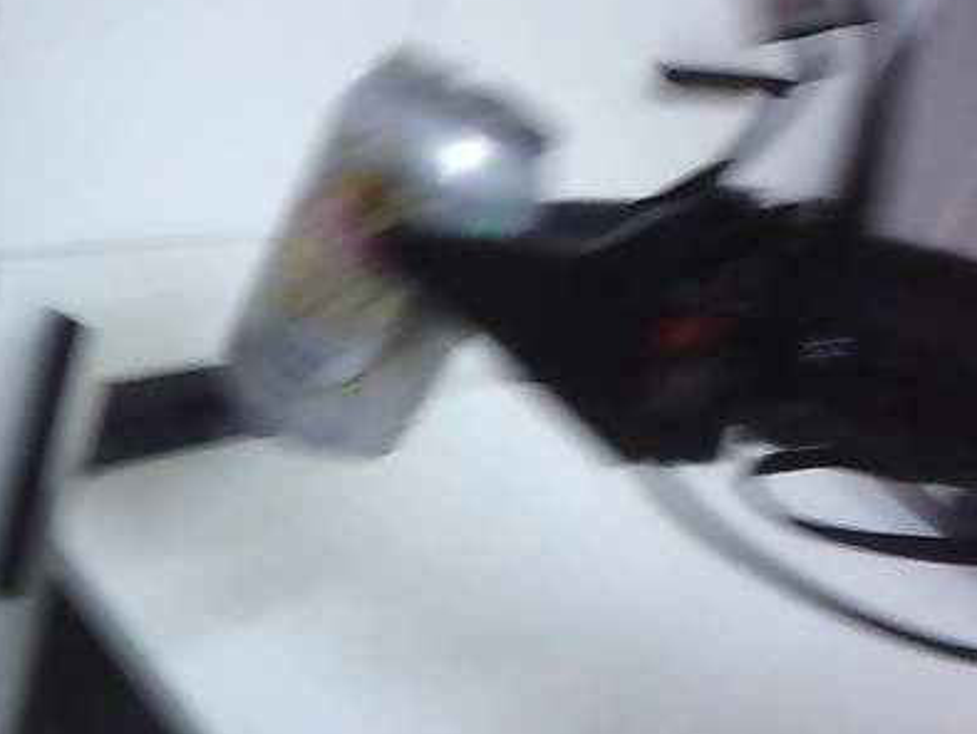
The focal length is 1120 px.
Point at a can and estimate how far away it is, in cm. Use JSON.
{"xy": [338, 343], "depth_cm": 32.3}
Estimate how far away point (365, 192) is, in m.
0.30
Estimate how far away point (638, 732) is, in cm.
48.4
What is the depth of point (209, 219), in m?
0.51
